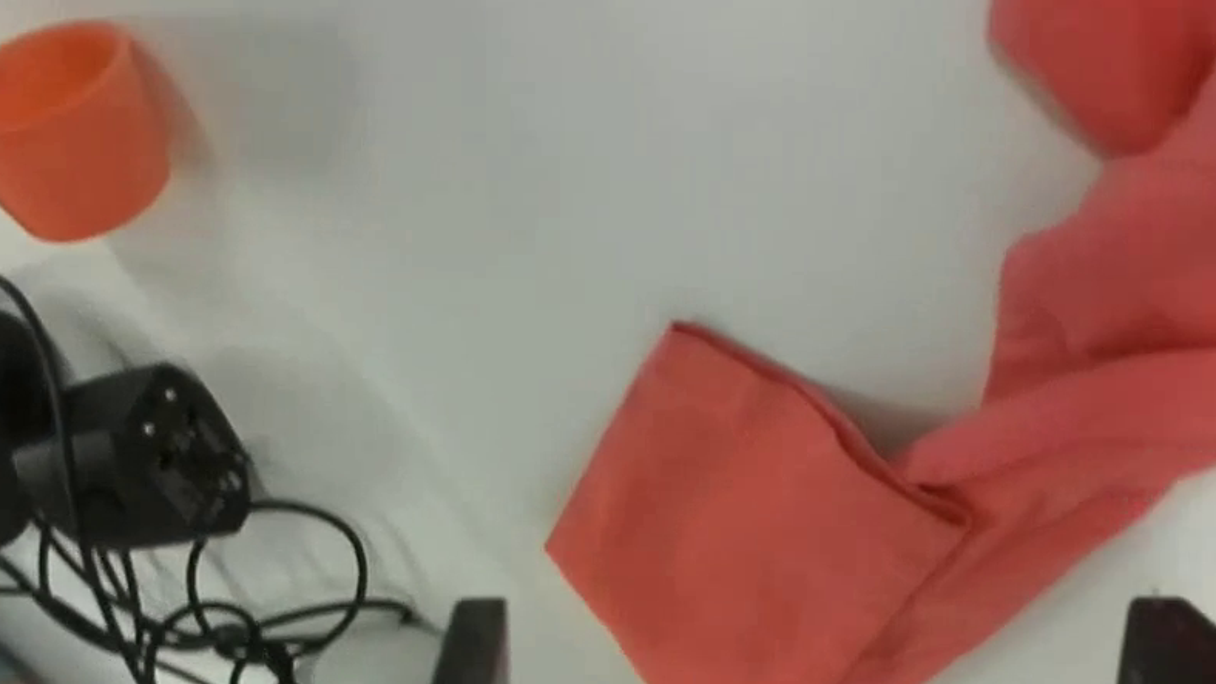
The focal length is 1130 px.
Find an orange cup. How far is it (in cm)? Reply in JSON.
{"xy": [47, 121], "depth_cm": 30.2}
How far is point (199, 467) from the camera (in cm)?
41.1
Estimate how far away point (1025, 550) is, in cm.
33.3
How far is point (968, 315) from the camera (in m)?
0.31
